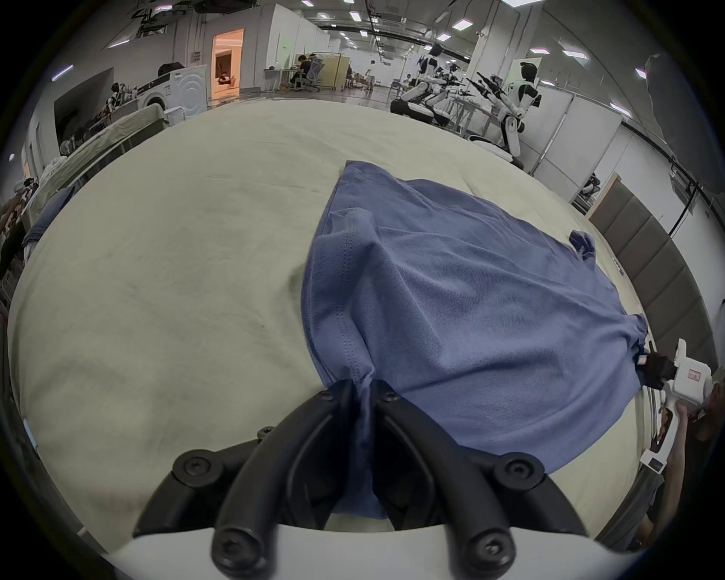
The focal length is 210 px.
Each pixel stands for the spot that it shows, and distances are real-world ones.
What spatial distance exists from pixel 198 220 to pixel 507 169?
81.6cm

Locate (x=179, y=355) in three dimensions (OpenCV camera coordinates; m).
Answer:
(-0.096, 0.034, 0.083)

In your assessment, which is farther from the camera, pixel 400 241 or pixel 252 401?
pixel 400 241

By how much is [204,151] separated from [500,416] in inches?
18.56

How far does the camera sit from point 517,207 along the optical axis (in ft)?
0.987

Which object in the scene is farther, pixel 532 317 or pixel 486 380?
pixel 532 317

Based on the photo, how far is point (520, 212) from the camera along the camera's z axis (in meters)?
0.289

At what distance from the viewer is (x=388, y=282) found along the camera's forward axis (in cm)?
15.0

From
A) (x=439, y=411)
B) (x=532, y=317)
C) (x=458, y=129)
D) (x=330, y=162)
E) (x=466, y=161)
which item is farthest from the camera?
(x=458, y=129)

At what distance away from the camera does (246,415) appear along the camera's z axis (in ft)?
0.260

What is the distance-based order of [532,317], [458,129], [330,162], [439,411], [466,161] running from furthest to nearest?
[458,129], [466,161], [330,162], [532,317], [439,411]

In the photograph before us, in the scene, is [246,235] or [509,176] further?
[509,176]

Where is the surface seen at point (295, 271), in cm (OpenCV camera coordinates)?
(-4.8, -1.4, 14.7)

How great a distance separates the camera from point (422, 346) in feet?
0.443

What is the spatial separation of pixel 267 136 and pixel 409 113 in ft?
11.531

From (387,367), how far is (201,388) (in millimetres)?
109

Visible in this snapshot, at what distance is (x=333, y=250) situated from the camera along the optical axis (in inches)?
6.02

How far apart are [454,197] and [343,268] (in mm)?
165

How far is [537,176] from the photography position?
221.5 centimetres

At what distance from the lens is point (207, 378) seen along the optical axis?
82 millimetres

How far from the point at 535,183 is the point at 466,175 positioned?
627mm

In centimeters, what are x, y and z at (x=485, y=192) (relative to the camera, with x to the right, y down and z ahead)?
(19.7, -15.9, 28.8)

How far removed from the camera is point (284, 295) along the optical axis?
0.463 ft
